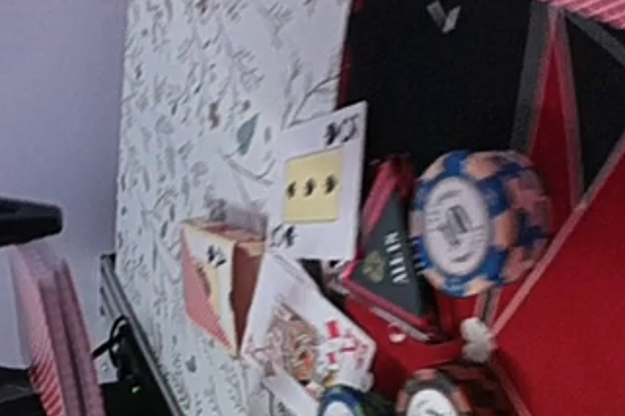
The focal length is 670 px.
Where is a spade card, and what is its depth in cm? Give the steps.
Position in the image: (316, 197)
Endpoints: (311, 256), (321, 117)
Size in the image = √((321 − 311)² + (256 − 117)²) = 139 px
Real size ≈ 6.2 cm
Distance = focal length × real size / size in the image = 670 × 6.2 / 139 = 29.9 cm
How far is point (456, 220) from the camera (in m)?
0.18
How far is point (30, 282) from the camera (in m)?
0.19
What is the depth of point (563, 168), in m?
0.17
